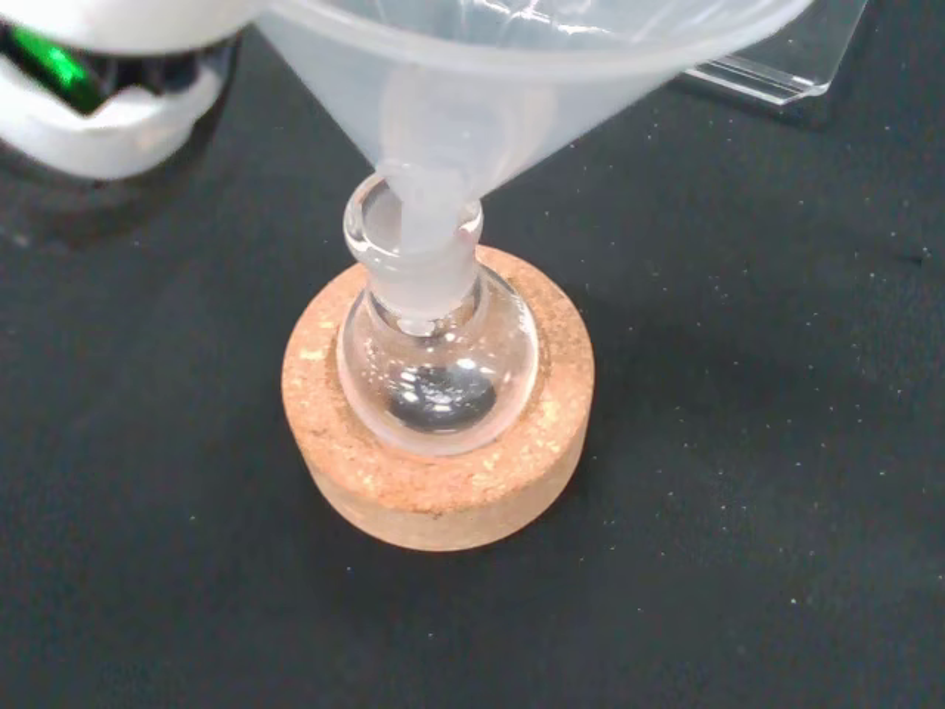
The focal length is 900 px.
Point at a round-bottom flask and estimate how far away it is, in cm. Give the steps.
Location: (437, 340)
Opposite edges: (351, 312), (534, 323)
Apparent size = √((534 − 351)² + (323 − 312)²) = 183 px
Actual size ≈ 4.5 cm
Distance from the camera = focal length × actual size / apparent size = 900 × 4.5 / 183 = 22.1 cm
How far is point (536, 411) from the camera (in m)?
0.219
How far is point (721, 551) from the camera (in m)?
0.232
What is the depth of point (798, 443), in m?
0.247
